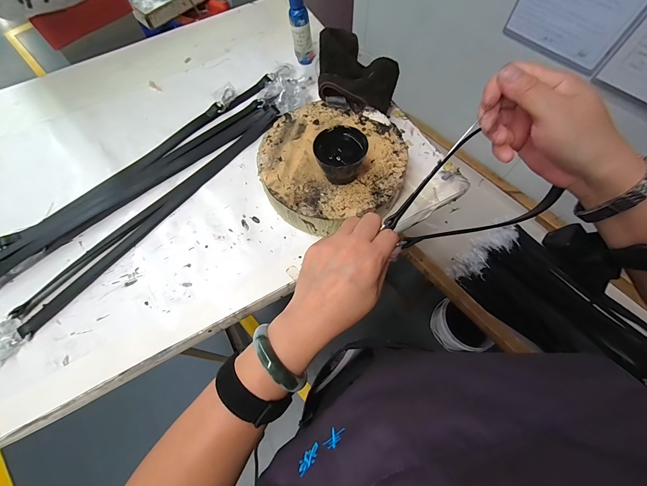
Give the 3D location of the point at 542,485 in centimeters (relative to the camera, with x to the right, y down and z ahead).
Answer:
(10.0, 11.1, 13.4)

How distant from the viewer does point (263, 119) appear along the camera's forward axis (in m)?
0.478

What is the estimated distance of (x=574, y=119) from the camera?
224 millimetres

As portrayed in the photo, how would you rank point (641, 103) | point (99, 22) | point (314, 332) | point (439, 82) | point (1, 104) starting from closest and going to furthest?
point (314, 332) < point (1, 104) < point (641, 103) < point (99, 22) < point (439, 82)

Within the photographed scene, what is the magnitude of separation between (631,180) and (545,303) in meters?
0.702

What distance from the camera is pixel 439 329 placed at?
1.172 m

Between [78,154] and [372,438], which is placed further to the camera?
[78,154]

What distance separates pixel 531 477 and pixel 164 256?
42.4 cm

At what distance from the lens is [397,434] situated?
7.09 inches

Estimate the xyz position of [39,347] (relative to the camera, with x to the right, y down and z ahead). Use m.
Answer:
(-0.348, 0.128, 0.360)

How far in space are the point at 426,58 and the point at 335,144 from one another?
72.9 cm

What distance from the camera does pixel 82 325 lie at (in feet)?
1.219

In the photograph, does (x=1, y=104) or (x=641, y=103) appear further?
(x=641, y=103)

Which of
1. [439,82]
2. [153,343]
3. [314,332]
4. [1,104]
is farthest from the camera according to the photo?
[439,82]

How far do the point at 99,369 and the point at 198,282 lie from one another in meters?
0.148

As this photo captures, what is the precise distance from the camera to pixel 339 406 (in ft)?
0.737

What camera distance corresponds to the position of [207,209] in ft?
1.413

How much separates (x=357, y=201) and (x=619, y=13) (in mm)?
635

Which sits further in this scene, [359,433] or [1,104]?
[1,104]

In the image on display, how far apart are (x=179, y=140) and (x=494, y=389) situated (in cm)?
52.8

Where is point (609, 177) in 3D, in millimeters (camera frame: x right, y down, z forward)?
(220, -50, 227)

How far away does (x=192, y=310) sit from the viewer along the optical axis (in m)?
0.374

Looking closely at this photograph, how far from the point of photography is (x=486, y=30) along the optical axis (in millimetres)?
709
